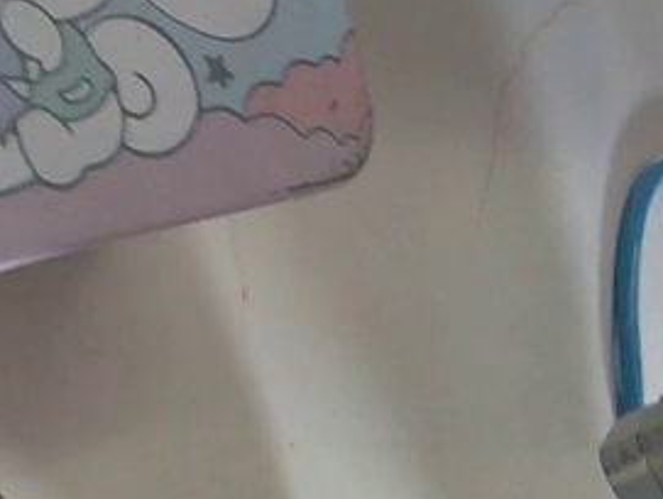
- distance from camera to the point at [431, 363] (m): 0.317
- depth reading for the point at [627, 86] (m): 0.468
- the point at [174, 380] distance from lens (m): 0.233
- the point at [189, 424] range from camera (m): 0.235
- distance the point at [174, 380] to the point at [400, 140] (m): 0.126
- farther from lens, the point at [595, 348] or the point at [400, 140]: point at [595, 348]
